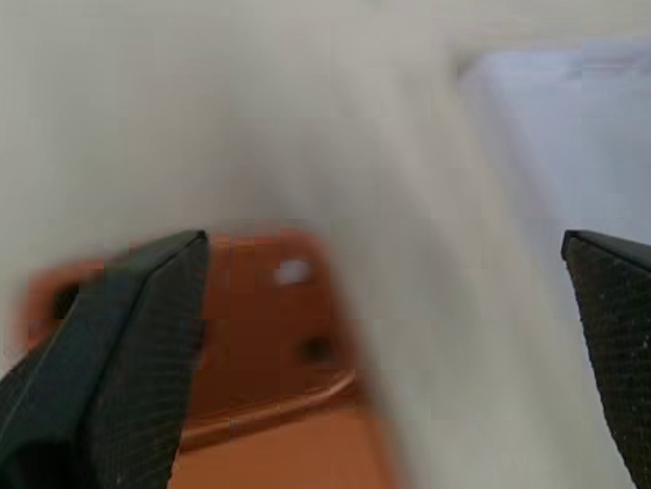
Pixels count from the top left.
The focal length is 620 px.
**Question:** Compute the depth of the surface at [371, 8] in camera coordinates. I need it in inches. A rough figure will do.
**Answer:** I'd estimate 9 inches.

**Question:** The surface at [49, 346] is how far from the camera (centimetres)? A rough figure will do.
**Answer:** Close to 7 centimetres.

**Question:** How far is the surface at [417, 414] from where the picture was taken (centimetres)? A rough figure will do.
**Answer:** I'd say 17 centimetres.

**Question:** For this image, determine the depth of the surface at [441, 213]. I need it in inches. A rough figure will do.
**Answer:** Around 8 inches.

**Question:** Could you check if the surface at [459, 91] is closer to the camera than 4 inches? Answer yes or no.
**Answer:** no

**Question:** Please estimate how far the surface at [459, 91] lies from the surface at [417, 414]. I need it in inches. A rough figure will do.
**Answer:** Roughly 5 inches in a straight line.

